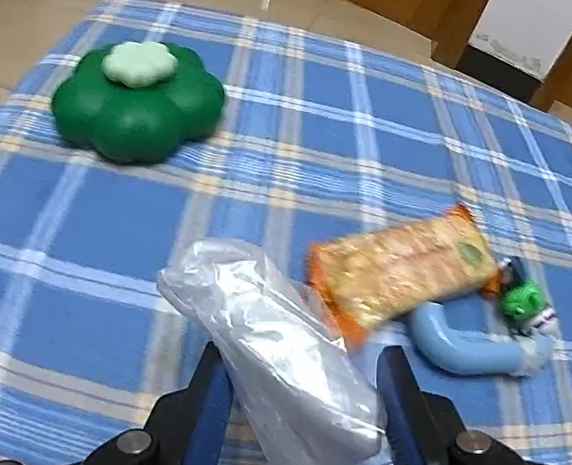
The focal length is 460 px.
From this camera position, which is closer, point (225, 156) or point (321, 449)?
point (321, 449)

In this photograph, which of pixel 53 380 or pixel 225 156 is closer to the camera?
pixel 53 380

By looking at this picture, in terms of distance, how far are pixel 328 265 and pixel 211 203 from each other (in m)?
0.065

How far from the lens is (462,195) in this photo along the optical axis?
0.260 meters

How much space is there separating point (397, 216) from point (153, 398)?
151mm

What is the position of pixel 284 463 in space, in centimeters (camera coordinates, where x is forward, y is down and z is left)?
(10.9, 6.1, 0.1)

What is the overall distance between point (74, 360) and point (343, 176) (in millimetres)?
163

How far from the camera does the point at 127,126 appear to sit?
0.203m

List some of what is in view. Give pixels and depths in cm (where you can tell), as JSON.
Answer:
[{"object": "green flower-shaped box", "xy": [139, 109], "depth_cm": 20.7}, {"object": "crumpled clear plastic bag", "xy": [276, 343]}, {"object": "blue plaid tablecloth", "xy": [94, 231], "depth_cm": 18.9}, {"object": "curved light-blue tube", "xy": [469, 350], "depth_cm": 17.3}, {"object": "orange snack packet", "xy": [402, 272], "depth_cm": 18.6}]

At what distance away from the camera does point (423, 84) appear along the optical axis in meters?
0.336

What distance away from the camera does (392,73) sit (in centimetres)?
33.5

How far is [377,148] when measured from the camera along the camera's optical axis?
268mm

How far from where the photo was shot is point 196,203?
211 mm

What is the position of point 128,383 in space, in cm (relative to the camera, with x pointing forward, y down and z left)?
(15.2, 5.4, 5.7)

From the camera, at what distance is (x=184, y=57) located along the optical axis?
9.52 inches

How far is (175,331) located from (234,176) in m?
0.089

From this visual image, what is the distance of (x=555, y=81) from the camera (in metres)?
1.527

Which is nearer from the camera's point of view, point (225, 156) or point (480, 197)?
point (225, 156)
